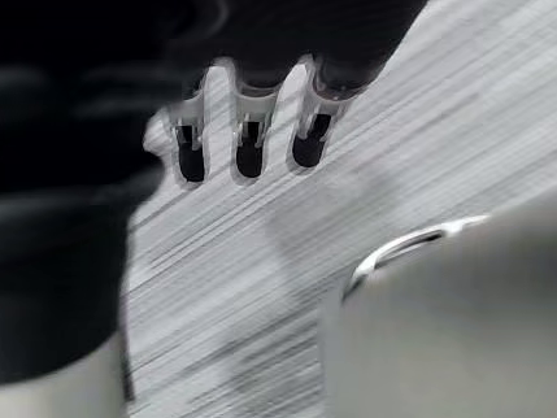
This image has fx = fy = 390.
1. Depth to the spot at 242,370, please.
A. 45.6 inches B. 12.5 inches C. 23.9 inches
C
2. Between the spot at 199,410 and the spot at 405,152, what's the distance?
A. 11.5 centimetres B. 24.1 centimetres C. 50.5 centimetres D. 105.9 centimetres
C
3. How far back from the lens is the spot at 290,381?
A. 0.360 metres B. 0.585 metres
B
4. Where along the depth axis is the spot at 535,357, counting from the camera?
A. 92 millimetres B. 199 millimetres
B
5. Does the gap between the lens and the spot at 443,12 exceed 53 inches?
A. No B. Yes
A
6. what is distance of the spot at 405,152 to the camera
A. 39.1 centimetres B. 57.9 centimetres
B
